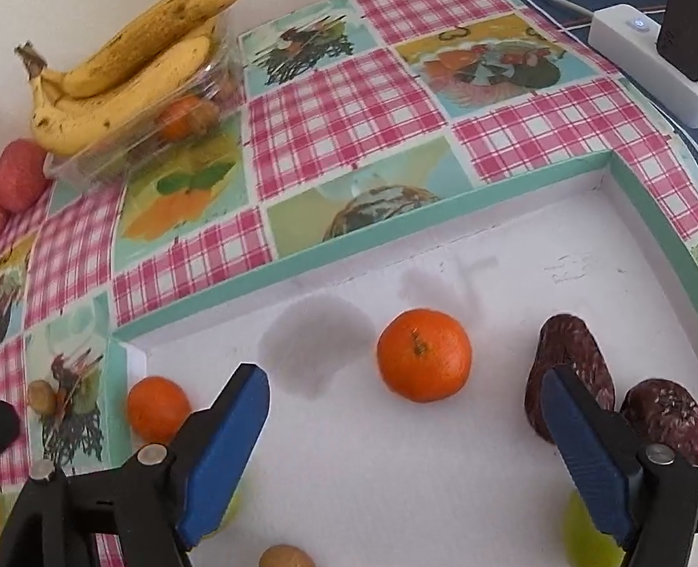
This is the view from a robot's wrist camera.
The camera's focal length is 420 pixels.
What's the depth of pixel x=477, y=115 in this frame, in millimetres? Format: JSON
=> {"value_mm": 228}
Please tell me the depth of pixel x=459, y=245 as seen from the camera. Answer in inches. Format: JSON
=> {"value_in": 8.0}
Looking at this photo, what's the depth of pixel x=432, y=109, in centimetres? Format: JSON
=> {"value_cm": 23.9}
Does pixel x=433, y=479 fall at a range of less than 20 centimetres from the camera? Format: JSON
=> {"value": true}
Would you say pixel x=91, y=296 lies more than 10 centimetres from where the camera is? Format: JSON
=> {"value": true}
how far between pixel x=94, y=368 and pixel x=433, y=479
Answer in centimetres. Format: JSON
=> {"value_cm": 22.5}
